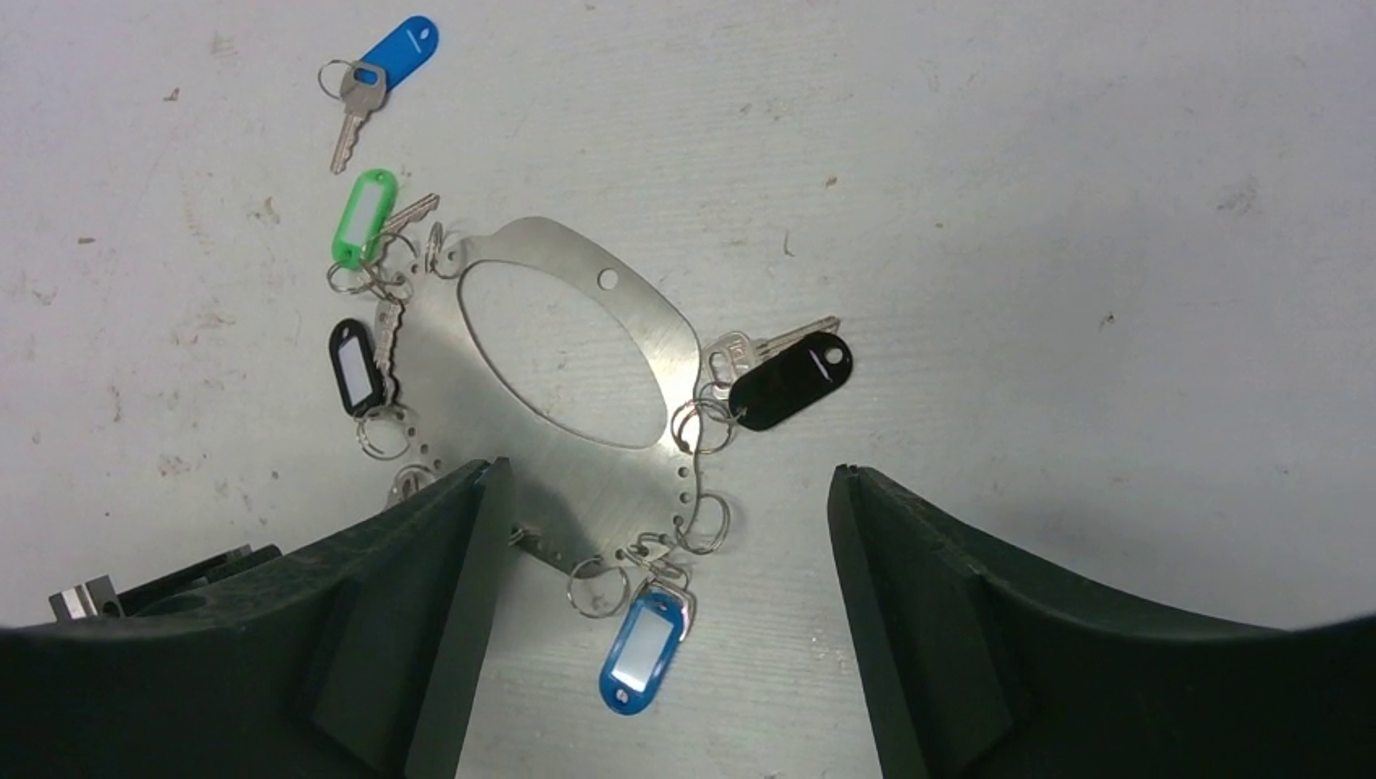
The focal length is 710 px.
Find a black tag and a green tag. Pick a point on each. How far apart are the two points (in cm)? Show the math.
Black tag: pixel (351, 364), depth ~ 31.8 cm
Green tag: pixel (364, 210), depth ~ 32.3 cm
Offset in the image plane ~ 7.1 cm
Depth offset = 32.3 - 31.8 = 0.5 cm
Total distance = sqrt(offset in the image plane**2 + depth offset**2) = sqrt(7.1**2 + 0.5**2) = 7.1 cm
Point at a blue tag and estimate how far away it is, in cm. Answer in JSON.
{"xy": [643, 651], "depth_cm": 26.7}
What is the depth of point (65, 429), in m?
0.371
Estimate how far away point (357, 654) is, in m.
0.080
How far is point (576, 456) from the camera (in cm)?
28.4
